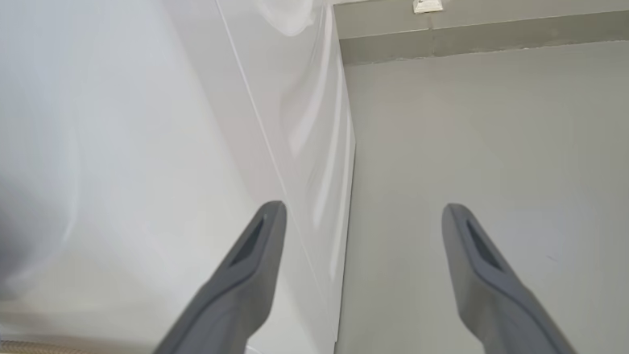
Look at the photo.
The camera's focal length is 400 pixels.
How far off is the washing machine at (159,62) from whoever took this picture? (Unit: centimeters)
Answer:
That's 17.0 cm.
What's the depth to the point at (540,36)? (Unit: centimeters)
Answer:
The camera is 78.2 cm from the point at (540,36).
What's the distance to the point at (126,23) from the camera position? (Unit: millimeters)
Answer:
160 mm from the camera.
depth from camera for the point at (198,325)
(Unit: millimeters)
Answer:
Roughly 67 mm from the viewpoint.
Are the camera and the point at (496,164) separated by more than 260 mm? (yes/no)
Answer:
Yes
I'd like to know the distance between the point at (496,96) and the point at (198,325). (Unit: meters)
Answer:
I get 0.760 m.
